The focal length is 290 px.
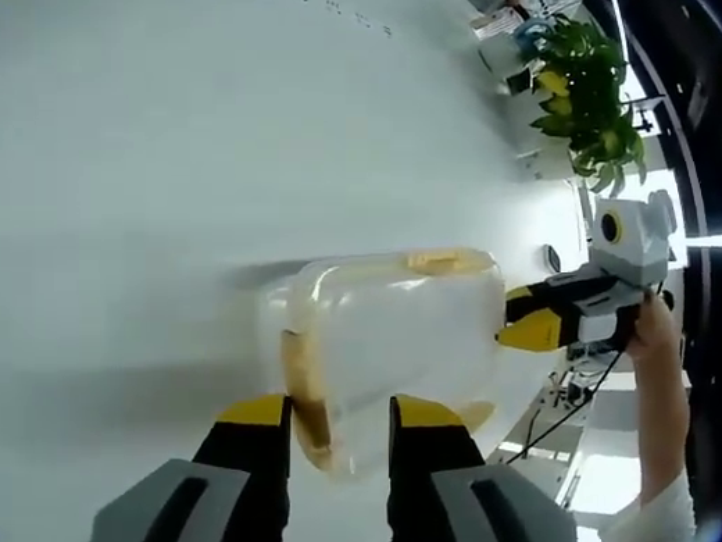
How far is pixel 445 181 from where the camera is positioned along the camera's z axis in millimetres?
289

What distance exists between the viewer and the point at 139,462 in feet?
0.337

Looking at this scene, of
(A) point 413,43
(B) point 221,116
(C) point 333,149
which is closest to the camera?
(B) point 221,116

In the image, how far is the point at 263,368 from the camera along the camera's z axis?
0.522 feet

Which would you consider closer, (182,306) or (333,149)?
(182,306)

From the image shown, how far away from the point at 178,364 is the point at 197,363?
1.1 centimetres

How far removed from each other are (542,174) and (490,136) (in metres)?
0.177

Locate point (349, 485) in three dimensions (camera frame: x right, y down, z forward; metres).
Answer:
(-0.006, 0.172, 0.190)

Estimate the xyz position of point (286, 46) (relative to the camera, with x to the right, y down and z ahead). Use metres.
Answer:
(-0.057, -0.179, 0.179)

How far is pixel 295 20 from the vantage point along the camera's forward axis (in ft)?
0.608

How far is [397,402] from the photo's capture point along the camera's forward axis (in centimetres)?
10.3

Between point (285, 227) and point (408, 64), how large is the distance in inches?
10.22

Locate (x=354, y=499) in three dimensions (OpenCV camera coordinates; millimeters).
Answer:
(-2, 192, 192)

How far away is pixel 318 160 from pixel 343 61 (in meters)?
0.114

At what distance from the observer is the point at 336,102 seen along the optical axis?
20.7cm

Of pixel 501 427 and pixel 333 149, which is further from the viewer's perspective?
pixel 501 427

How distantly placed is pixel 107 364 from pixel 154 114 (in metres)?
0.142

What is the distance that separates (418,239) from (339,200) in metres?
0.086

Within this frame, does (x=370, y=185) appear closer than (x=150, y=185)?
No

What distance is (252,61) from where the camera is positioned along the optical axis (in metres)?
0.161

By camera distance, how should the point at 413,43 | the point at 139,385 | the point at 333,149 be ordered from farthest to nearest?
the point at 413,43, the point at 333,149, the point at 139,385

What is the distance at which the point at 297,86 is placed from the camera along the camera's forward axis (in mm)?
185

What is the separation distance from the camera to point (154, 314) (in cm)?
12.3
